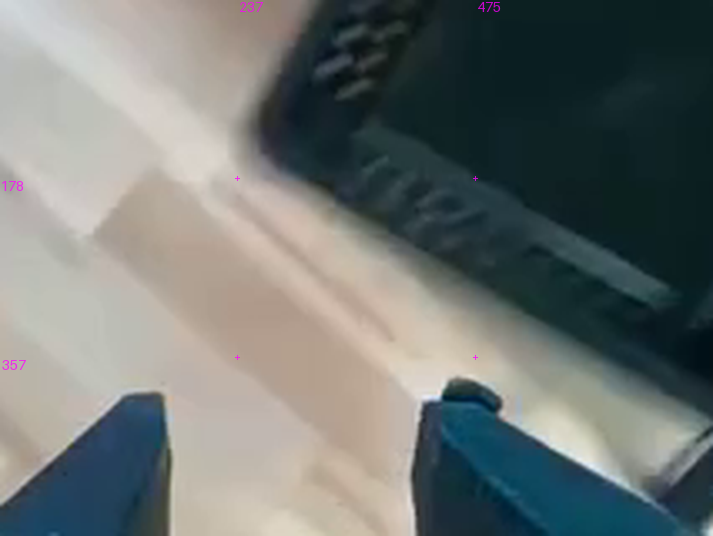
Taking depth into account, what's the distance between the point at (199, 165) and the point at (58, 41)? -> 0.07m
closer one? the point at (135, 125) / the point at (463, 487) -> the point at (463, 487)
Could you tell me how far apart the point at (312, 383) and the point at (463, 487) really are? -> 0.31m
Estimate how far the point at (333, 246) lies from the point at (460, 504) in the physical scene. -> 0.31m
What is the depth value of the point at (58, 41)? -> 0.39m
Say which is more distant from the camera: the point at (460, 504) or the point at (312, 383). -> the point at (312, 383)
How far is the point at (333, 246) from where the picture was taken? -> 0.40m
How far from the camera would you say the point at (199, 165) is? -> 0.40m
